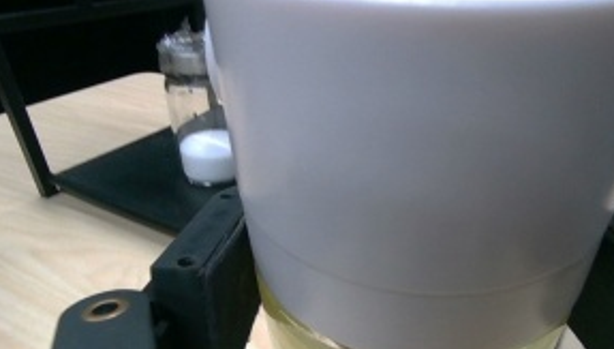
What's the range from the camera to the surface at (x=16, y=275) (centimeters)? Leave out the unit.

31.8

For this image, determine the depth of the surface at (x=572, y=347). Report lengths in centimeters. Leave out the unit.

23.2

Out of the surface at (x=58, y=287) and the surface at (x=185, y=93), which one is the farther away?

surface at (x=185, y=93)

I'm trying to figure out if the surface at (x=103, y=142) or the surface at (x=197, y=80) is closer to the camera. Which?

surface at (x=197, y=80)

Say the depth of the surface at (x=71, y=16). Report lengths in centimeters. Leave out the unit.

38.5

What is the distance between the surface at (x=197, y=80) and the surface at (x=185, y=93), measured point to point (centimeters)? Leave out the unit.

1.5

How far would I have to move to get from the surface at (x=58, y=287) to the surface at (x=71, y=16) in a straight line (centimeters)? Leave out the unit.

21.1

